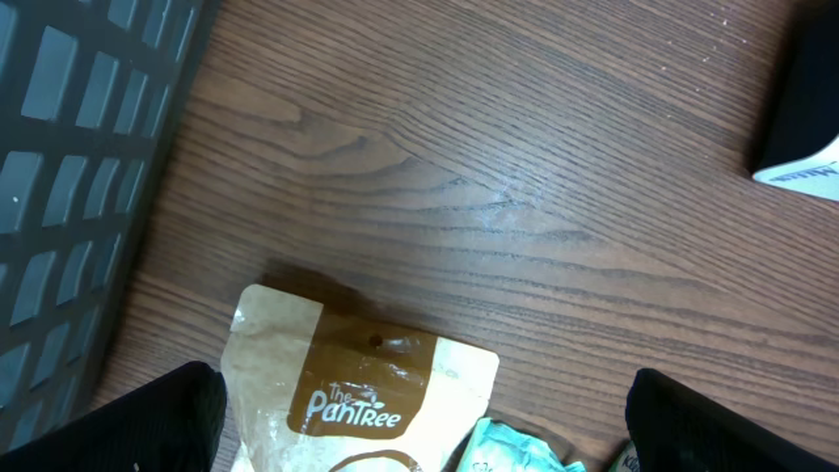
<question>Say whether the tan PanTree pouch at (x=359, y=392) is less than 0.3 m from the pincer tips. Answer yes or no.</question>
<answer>yes</answer>
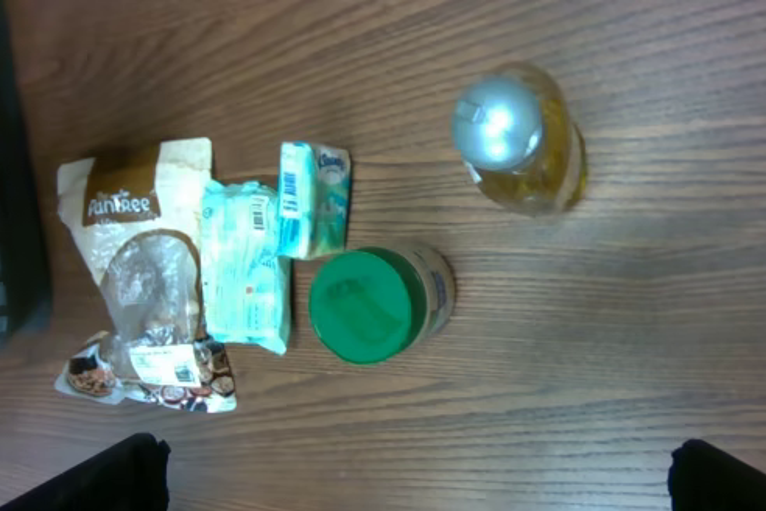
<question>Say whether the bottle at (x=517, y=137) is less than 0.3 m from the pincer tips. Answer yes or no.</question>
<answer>yes</answer>
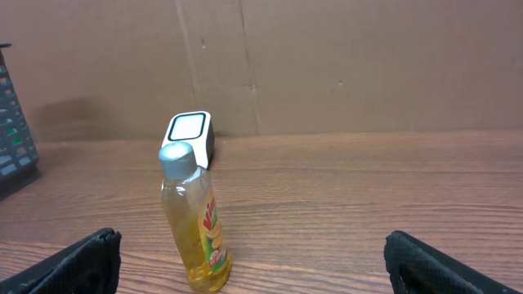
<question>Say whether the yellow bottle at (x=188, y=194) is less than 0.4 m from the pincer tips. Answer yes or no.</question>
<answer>yes</answer>
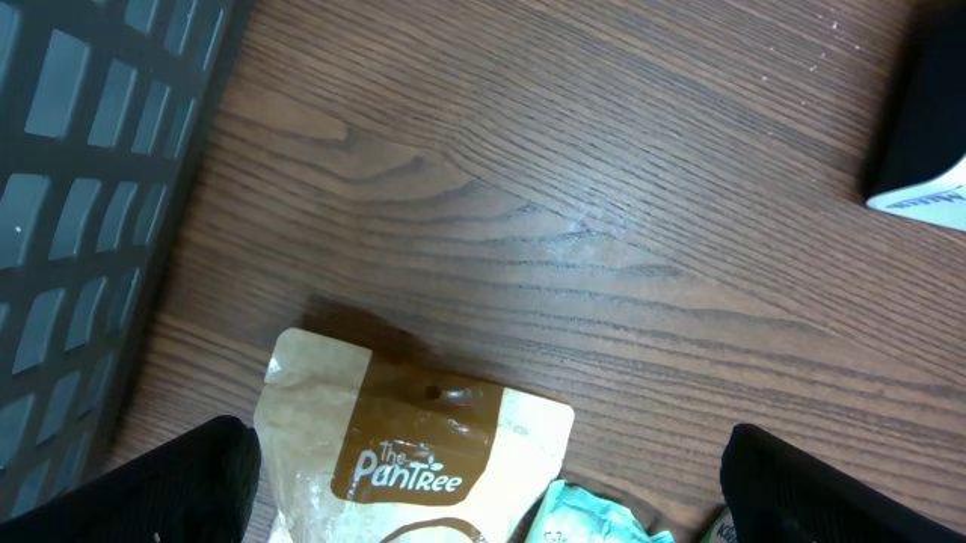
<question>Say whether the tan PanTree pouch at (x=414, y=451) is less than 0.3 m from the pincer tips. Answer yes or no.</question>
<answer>yes</answer>
